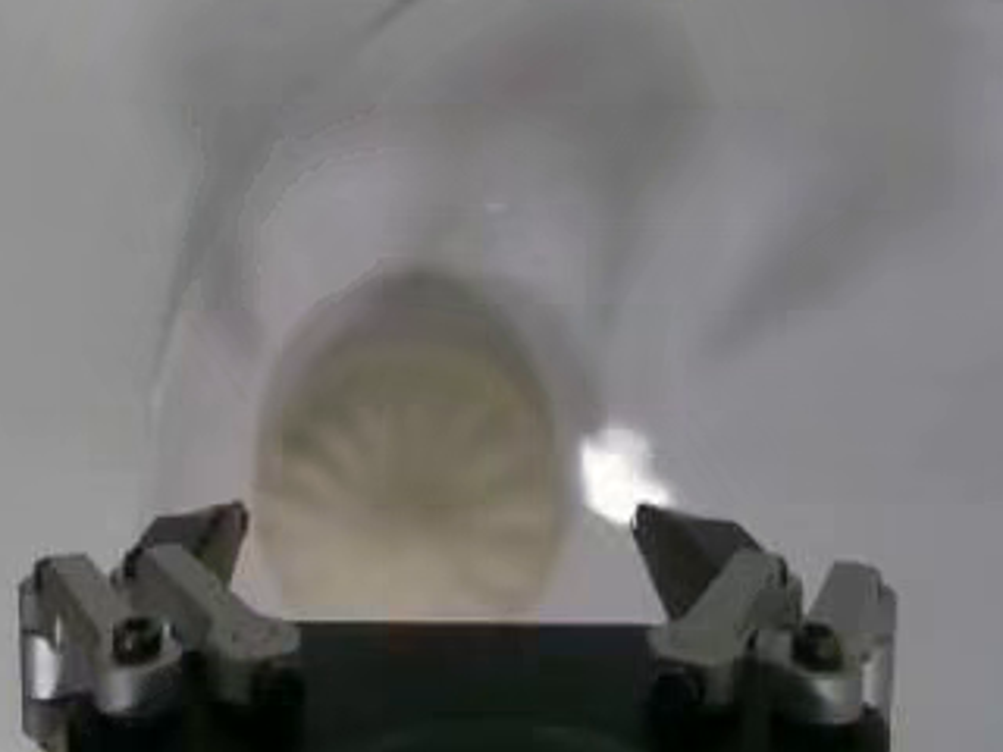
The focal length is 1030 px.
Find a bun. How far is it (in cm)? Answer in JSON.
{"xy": [409, 440], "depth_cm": 26.7}
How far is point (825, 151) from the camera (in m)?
0.257
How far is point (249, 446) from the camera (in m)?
0.272
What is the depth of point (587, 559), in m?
0.275
